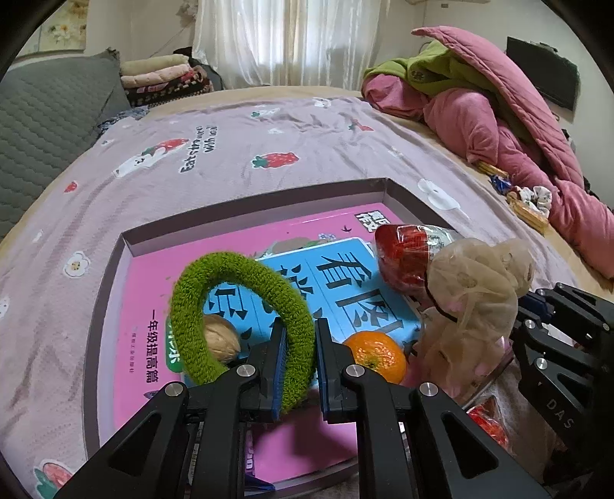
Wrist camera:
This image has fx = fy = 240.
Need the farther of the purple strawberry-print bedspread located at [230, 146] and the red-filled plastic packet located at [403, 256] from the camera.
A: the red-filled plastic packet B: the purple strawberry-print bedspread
B: the purple strawberry-print bedspread
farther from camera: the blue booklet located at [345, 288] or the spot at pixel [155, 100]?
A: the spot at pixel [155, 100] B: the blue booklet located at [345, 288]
A: the spot at pixel [155, 100]
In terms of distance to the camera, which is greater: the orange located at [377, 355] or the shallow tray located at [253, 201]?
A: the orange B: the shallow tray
B: the shallow tray
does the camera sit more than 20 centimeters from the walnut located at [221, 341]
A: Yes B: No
B: No
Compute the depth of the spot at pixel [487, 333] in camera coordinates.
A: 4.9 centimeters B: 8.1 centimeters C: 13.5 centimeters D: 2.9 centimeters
B: 8.1 centimeters
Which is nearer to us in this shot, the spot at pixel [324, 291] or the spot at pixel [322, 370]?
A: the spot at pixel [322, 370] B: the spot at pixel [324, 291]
A: the spot at pixel [322, 370]
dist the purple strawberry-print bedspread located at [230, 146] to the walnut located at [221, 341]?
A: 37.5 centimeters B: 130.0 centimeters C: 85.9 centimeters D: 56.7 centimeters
A: 37.5 centimeters
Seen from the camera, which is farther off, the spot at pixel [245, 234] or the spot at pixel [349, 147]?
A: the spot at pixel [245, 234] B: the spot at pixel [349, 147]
B: the spot at pixel [349, 147]
